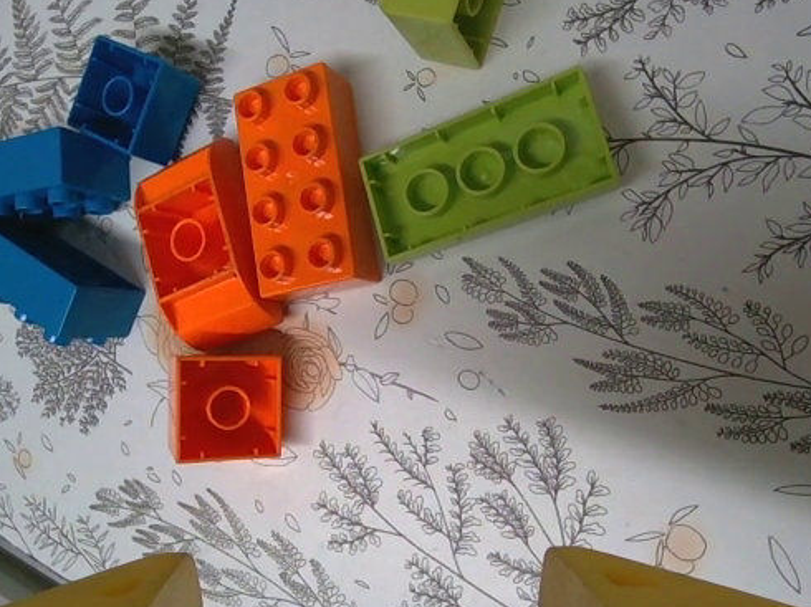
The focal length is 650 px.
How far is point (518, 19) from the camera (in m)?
0.181
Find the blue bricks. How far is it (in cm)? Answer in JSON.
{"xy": [30, 169], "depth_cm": 21.3}
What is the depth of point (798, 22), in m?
0.154
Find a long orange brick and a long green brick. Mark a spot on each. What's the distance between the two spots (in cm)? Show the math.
Long orange brick: at (303, 181), depth ≈ 18.6 cm
Long green brick: at (490, 162), depth ≈ 17.4 cm
Offset across the image ≈ 5.2 cm
Depth offset = 18.6 − 17.4 = 1.2 cm
Total distance = √(offset across the image² + depth offset²) = √(5.2² + 1.2²) = 5.3 cm
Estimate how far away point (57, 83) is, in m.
0.251
